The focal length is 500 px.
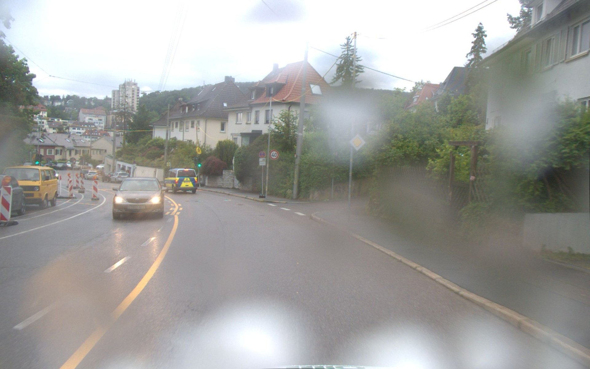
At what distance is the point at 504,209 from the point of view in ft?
36.4

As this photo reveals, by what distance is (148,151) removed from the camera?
78.7 m

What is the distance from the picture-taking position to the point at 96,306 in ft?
19.8

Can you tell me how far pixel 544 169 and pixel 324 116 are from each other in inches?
1323

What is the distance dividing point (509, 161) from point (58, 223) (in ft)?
44.9

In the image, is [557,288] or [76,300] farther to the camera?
[557,288]

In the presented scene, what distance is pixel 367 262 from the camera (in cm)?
937

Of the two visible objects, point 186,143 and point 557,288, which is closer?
point 557,288

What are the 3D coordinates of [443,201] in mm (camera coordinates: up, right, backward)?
(-554, 4190, -14454)

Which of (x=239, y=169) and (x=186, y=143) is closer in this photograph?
(x=239, y=169)

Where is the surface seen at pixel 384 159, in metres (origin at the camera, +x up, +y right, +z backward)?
(0.90, 3.58, -20.96)

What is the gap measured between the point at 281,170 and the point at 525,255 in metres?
27.1

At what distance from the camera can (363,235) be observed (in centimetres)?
1308

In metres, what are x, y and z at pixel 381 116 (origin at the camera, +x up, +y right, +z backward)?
(2.72, 3.60, -21.85)

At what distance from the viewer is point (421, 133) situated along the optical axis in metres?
23.0

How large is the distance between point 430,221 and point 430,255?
225 inches

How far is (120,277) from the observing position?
25.0 ft

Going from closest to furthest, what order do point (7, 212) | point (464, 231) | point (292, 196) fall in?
point (464, 231), point (7, 212), point (292, 196)

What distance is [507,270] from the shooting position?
8.27 meters

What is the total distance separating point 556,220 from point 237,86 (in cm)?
6693

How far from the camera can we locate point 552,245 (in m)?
10.3

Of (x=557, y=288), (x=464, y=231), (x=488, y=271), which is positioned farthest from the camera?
(x=464, y=231)

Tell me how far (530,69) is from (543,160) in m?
15.2
